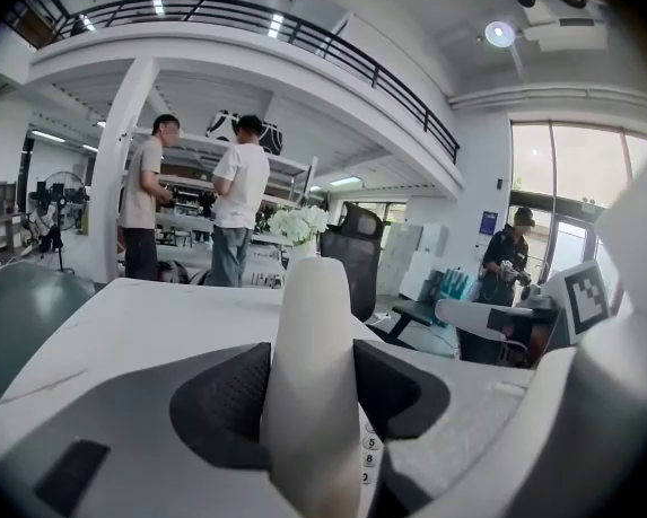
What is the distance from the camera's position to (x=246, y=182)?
1007mm

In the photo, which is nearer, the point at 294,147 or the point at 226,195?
the point at 226,195

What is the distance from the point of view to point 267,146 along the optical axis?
1504 millimetres

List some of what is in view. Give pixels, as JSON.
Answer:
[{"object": "handset", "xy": [312, 305]}, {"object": "little number keys", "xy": [367, 457]}]

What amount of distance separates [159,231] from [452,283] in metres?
4.444

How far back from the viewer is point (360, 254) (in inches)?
36.49

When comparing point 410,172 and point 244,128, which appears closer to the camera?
point 244,128

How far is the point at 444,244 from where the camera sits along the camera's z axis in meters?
3.070

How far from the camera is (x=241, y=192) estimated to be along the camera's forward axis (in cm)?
102.0

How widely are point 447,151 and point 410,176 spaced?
914mm

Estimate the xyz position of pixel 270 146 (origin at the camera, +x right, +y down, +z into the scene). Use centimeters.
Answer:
(-53.7, -117.8, 152.2)

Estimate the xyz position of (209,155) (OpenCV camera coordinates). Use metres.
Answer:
(-1.362, -1.264, 1.609)

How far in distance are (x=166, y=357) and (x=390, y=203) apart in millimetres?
5095

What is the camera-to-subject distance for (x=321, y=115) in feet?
6.645

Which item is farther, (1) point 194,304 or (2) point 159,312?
(1) point 194,304

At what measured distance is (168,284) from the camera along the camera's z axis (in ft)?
1.250

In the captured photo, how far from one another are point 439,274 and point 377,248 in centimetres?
272.1

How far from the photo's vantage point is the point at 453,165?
8.210 ft
